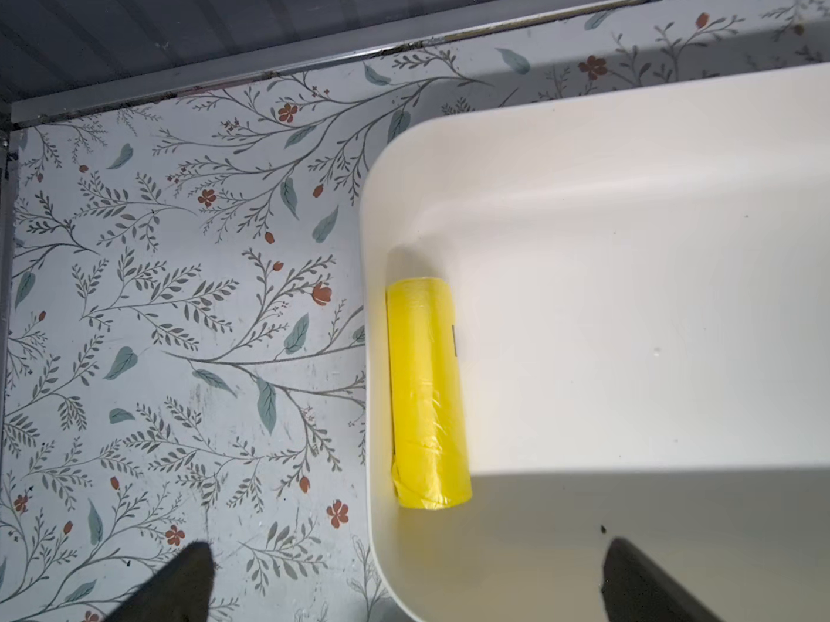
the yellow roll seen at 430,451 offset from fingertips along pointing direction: 11.3 centimetres
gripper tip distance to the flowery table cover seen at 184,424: 26.9 centimetres
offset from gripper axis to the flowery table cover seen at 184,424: 16.9 centimetres to the left, 10.5 centimetres down
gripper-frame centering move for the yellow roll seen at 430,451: 1.5 centimetres to the right, 7.0 centimetres down
